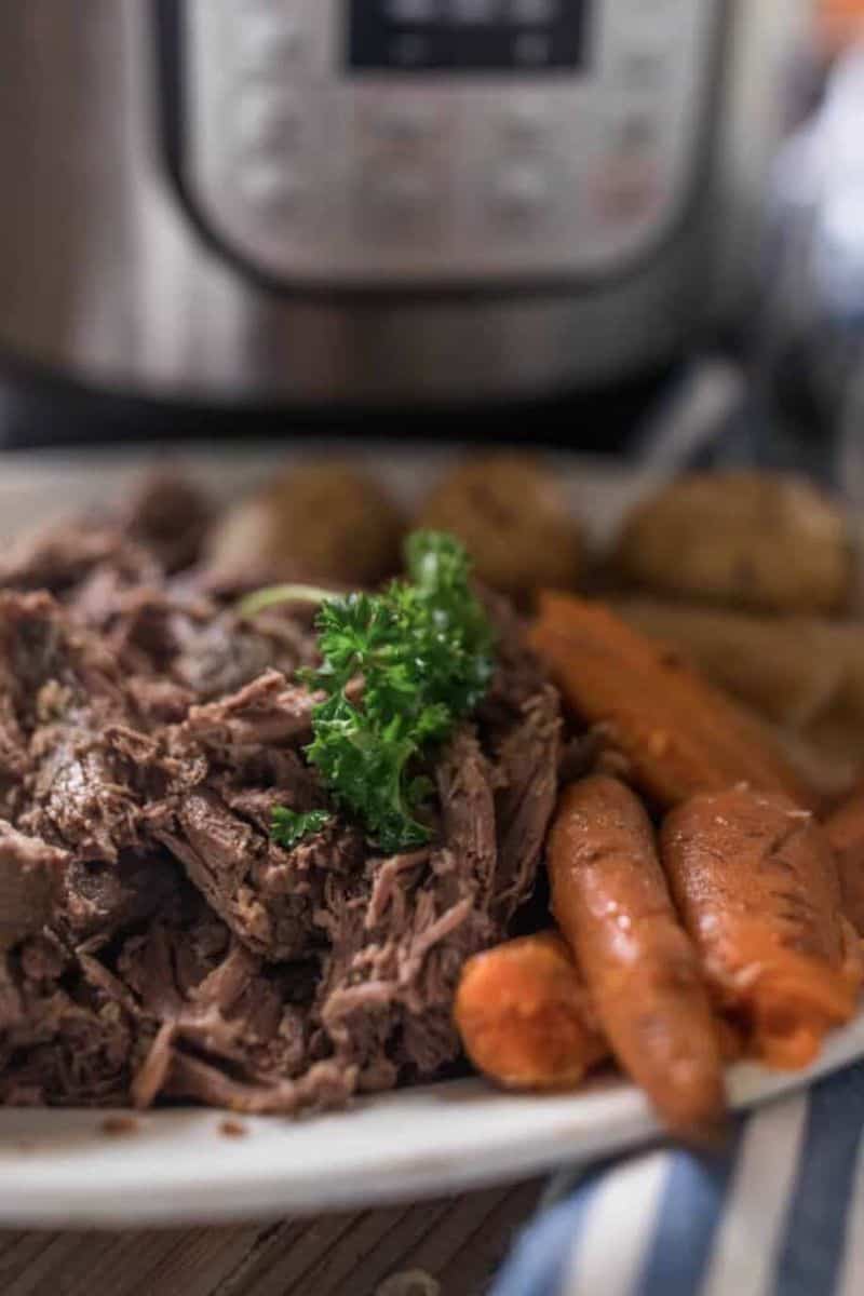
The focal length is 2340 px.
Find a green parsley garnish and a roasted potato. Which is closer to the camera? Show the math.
Green parsley garnish: pixel (396, 685), depth: about 52.7 cm
Roasted potato: pixel (741, 544), depth: about 72.2 cm
Compare the depths: 52.7 < 72.2
Closer: green parsley garnish
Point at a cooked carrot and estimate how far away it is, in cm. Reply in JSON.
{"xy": [634, 952], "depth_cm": 49.4}
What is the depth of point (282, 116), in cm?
71.6
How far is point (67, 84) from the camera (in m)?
0.705
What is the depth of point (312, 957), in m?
0.520
